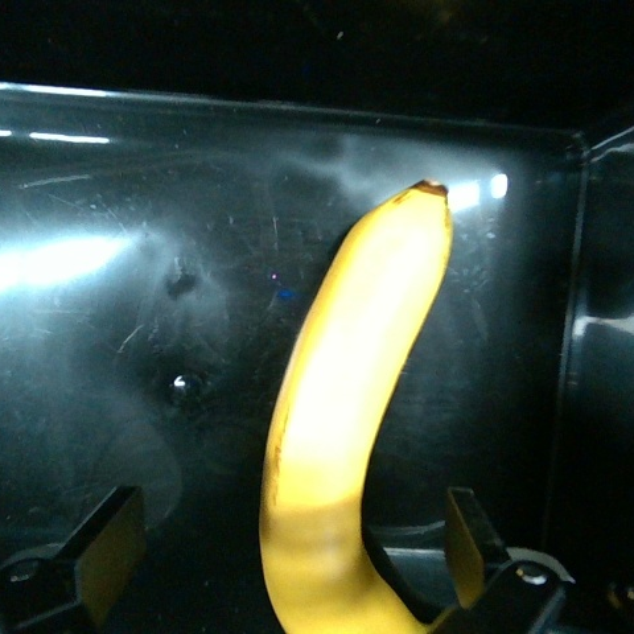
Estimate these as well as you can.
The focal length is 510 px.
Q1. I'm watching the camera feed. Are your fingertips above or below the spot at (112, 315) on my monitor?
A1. below

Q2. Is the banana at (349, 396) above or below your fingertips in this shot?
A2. above

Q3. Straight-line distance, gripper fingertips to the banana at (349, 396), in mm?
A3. roughly 43 mm

